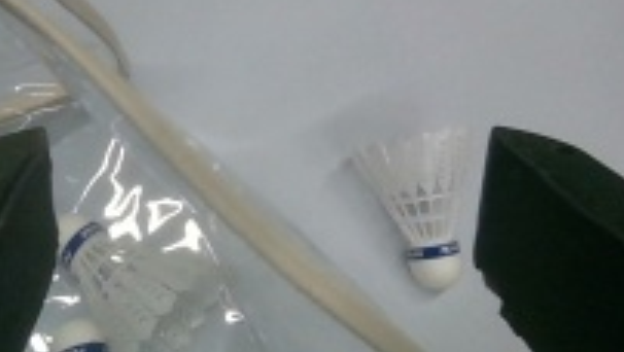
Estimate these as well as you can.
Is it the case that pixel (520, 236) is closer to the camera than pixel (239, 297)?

Yes.

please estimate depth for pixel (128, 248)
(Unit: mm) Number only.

307

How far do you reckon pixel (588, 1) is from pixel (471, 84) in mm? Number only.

123

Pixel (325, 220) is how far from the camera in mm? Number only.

363

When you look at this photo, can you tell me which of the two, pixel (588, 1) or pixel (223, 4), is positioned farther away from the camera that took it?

pixel (588, 1)

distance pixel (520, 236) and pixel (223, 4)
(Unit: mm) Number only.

320

